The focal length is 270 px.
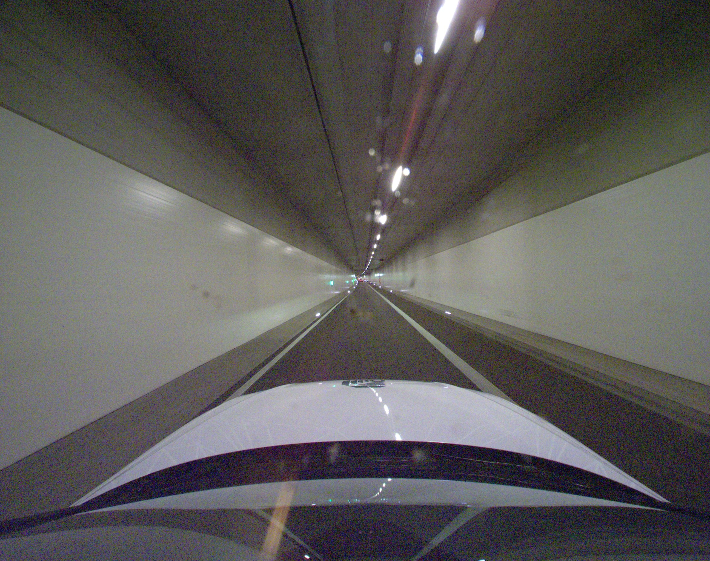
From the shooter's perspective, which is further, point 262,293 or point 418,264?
point 418,264

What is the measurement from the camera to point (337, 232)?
1841 centimetres

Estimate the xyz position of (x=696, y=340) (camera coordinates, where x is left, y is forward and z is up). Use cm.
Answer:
(-456, 360, -82)

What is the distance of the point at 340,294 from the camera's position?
29901mm

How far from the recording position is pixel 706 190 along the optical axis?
11.3 ft

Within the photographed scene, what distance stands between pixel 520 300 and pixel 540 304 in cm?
86

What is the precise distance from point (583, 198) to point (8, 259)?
27.1 ft

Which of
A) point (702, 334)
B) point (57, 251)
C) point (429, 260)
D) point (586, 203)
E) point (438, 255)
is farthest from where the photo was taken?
point (429, 260)

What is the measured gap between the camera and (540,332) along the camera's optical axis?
6819mm

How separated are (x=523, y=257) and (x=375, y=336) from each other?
4707 millimetres

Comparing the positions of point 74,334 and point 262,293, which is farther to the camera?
point 262,293

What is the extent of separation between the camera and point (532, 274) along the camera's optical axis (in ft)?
23.2

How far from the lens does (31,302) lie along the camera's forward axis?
7.97 feet

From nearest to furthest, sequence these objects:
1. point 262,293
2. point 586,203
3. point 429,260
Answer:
1. point 586,203
2. point 262,293
3. point 429,260

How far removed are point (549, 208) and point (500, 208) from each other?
2315 mm

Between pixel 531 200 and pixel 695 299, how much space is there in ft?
13.6

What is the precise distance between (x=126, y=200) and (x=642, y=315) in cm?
779

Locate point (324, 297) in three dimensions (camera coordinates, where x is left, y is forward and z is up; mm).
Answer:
(2648, 19685, -1396)

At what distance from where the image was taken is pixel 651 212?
13.5ft

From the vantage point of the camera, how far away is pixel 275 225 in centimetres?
928

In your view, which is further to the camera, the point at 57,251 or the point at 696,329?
the point at 696,329

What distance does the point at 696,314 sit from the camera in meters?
3.59

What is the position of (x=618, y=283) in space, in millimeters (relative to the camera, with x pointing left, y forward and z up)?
(-4552, 4684, -82)
